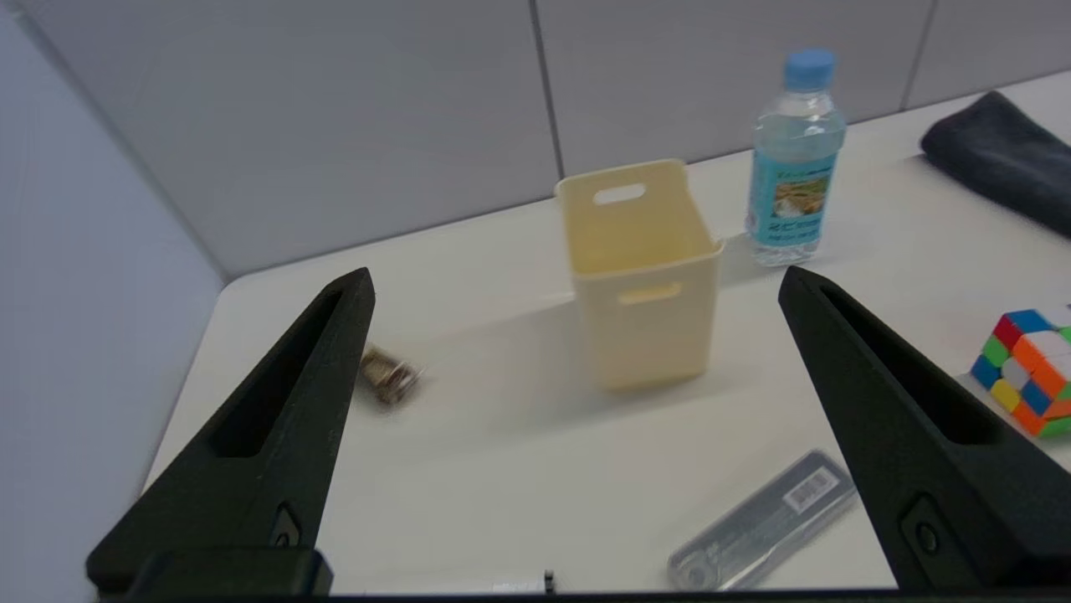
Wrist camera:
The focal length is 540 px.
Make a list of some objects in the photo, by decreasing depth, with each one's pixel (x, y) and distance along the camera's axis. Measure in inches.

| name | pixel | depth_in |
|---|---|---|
| dark gray cloth | [990, 146] | 19.8 |
| beige plastic basket | [644, 260] | 18.5 |
| small brown object | [392, 378] | 17.2 |
| plastic water bottle | [798, 137] | 15.6 |
| colorful puzzle cube | [1025, 363] | 12.9 |

